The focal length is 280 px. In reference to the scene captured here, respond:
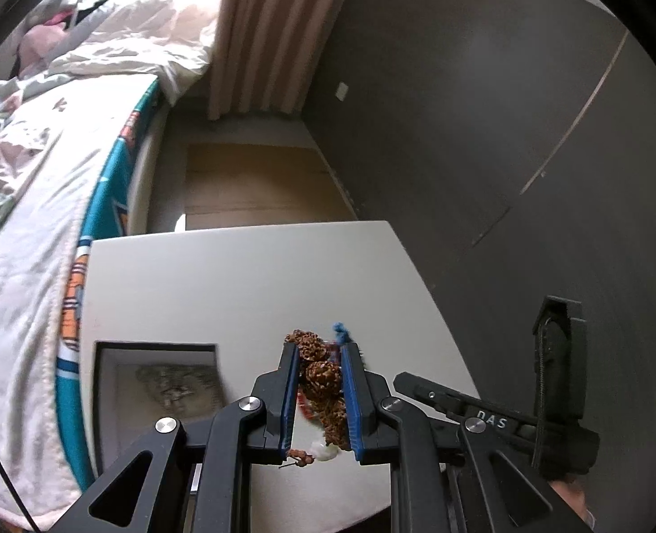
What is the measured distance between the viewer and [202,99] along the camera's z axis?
1.19m

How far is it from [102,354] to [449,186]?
84.4cm

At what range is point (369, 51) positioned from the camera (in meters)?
0.96

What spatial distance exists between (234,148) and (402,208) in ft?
2.81

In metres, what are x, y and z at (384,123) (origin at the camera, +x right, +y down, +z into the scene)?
(0.222, -0.554, 0.955)

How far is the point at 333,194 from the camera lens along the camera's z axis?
1229 millimetres

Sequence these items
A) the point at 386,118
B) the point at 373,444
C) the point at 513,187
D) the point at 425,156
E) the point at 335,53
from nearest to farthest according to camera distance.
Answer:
1. the point at 373,444
2. the point at 513,187
3. the point at 425,156
4. the point at 386,118
5. the point at 335,53

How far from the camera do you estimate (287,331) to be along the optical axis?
0.28 meters

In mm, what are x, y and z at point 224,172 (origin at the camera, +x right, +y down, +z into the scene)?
(-442, -411, 1089)

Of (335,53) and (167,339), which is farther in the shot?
(335,53)

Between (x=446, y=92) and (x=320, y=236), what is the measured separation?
27.45 inches

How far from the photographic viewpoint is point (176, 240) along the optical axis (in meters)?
0.30

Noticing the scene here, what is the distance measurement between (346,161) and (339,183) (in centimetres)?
11.6

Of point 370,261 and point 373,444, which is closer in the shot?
point 373,444

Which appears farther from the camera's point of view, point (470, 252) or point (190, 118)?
point (190, 118)

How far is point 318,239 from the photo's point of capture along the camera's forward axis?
1.230ft

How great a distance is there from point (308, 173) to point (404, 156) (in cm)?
52.8

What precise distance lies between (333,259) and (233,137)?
1225 mm

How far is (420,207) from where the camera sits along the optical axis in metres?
0.85

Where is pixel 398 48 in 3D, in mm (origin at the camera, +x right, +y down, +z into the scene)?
(283, -862, 811)

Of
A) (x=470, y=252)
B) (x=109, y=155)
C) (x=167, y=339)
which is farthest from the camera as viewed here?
(x=470, y=252)

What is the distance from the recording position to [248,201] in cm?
103.1

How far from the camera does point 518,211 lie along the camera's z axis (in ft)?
1.79
